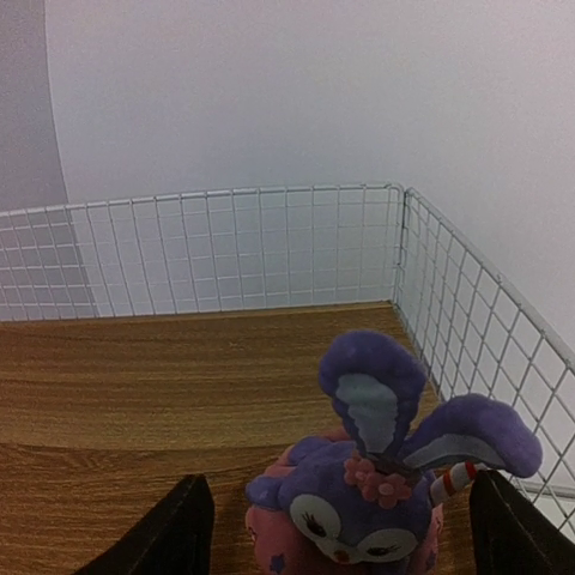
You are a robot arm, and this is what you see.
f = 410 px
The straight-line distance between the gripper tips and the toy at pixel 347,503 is 0.8 in.
